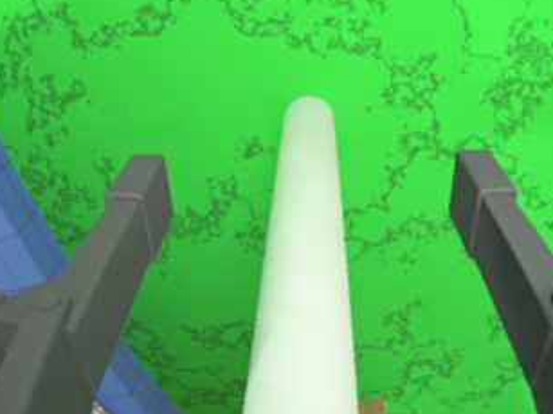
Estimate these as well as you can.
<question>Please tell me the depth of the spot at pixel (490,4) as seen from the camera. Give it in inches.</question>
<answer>31.0 in</answer>
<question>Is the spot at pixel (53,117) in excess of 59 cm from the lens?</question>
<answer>yes</answer>
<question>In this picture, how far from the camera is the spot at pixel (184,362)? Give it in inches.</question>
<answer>51.0 in</answer>
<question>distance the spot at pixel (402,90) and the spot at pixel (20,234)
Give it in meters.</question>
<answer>0.759 m</answer>
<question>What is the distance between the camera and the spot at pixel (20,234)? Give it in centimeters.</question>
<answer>25.5 cm</answer>
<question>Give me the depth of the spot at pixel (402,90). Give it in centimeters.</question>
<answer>88.3 cm</answer>
